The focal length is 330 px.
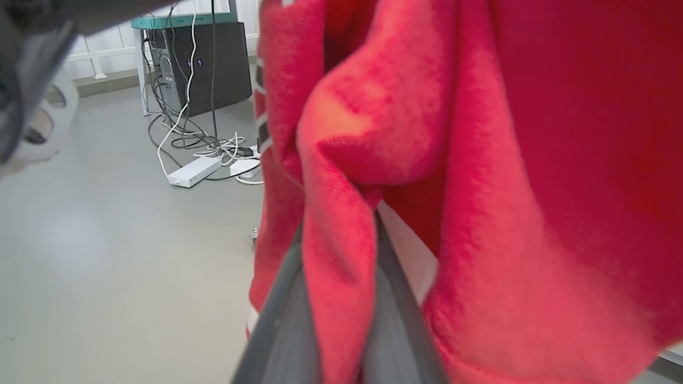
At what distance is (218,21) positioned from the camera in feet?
5.773

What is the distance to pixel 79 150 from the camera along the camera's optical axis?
1.460m

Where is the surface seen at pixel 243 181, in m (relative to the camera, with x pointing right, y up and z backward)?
(-0.362, 0.039, -1.218)

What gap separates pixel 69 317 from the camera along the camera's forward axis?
0.722 metres

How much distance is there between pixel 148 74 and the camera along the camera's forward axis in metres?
1.742

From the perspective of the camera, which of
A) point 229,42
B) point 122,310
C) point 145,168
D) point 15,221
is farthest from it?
point 229,42

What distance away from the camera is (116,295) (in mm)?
771

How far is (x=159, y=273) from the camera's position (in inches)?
32.68

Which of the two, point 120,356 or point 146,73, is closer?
point 120,356

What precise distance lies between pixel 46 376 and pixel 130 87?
2306mm

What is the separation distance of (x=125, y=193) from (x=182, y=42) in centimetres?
82.0

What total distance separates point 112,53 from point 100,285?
211.5cm

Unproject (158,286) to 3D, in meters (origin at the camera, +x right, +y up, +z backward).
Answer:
(-0.438, -0.226, -0.792)

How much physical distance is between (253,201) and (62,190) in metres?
0.729

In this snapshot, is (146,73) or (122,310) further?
(146,73)

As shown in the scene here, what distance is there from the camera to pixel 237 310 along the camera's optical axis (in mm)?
736

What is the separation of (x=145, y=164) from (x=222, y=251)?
28.01 inches

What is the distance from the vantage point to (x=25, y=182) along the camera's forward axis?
1221 millimetres

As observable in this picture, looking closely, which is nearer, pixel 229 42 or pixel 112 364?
pixel 112 364

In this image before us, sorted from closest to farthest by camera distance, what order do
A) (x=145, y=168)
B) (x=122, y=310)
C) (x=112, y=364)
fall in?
(x=112, y=364)
(x=122, y=310)
(x=145, y=168)

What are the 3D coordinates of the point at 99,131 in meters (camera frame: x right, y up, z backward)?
(-1.245, 0.310, -1.653)

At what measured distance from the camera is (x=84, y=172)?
128.6cm

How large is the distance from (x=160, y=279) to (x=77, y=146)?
3.691ft
